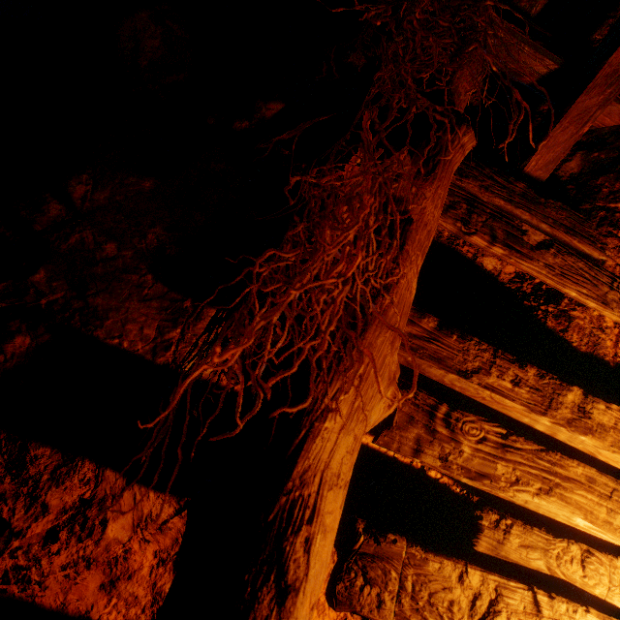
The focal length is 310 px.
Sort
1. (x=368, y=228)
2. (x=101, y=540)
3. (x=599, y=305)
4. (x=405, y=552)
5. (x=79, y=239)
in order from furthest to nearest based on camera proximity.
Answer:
1. (x=599, y=305)
2. (x=79, y=239)
3. (x=101, y=540)
4. (x=405, y=552)
5. (x=368, y=228)

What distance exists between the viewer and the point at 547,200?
5.47 feet

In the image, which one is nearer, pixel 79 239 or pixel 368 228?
pixel 368 228

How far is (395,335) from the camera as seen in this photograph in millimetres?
886

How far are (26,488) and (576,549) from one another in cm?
209

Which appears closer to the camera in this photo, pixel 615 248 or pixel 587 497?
pixel 587 497

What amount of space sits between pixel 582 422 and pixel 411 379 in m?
0.71

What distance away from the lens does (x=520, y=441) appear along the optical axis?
1.25 metres

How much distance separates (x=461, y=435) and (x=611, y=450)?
2.41ft

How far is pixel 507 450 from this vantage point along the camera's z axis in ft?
4.00

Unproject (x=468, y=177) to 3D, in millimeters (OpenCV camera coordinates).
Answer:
(800, -668, 1566)

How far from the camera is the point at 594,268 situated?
1609 mm

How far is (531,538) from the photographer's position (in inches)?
45.5

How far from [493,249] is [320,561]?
1456 millimetres

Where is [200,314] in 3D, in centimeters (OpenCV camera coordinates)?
(-50, 2, 141)

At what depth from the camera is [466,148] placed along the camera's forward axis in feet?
3.71

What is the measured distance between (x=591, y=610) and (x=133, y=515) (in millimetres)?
1751

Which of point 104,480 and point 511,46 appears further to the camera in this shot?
point 511,46

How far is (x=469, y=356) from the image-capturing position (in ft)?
4.18

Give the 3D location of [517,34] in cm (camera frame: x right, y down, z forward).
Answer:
(105, -139, 156)

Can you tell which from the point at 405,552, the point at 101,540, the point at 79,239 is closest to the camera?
the point at 405,552

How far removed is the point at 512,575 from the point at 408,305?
4.81 ft

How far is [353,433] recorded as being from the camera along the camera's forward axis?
0.80 metres
